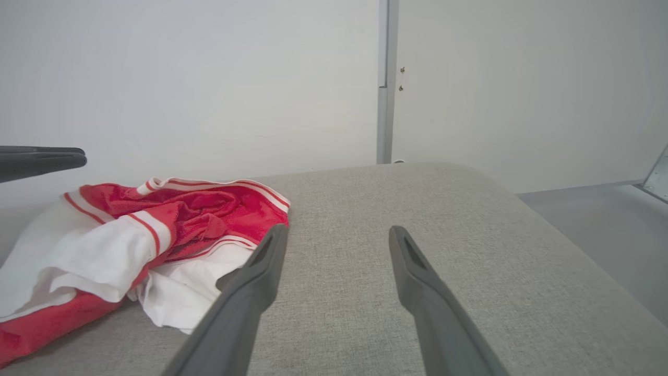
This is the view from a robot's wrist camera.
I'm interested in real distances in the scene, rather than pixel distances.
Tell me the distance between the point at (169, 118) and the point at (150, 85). Somewhere around 6.5 cm.
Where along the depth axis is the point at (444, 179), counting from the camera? It's roughly 40.2 cm from the lens.
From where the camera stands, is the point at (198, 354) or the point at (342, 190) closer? Going with the point at (198, 354).
